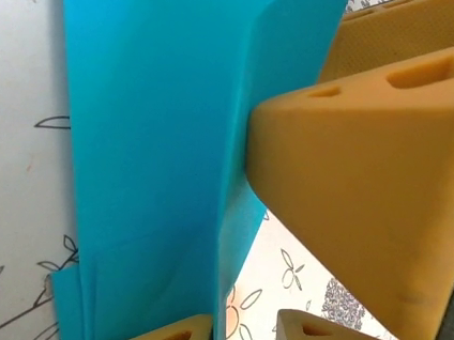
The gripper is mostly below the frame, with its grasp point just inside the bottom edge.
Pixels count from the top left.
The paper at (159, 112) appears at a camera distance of 3.2 in.
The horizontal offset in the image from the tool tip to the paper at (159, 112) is 0.7 in left.
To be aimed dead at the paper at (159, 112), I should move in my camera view up.
